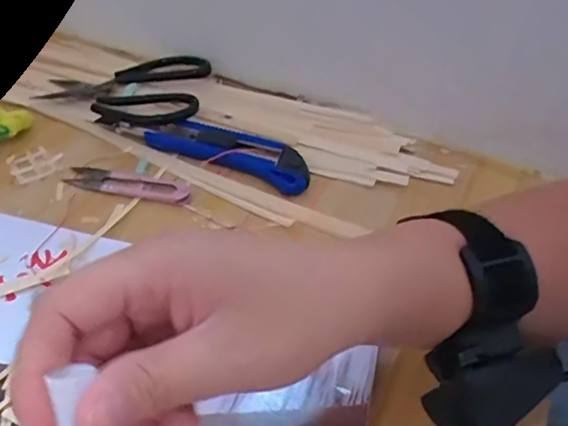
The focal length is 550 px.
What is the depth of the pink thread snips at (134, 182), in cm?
41.9
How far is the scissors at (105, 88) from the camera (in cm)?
48.3
